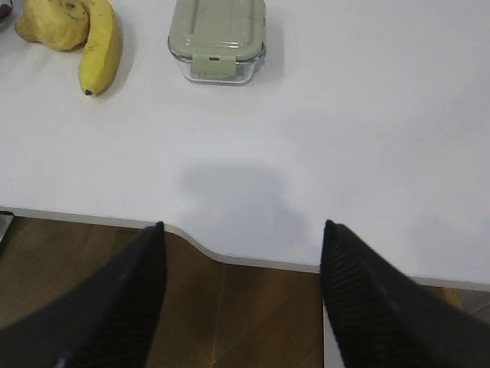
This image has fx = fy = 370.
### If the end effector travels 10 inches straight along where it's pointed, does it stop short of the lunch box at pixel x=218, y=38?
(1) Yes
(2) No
1

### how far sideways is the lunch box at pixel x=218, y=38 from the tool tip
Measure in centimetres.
Left: 1.9 centimetres

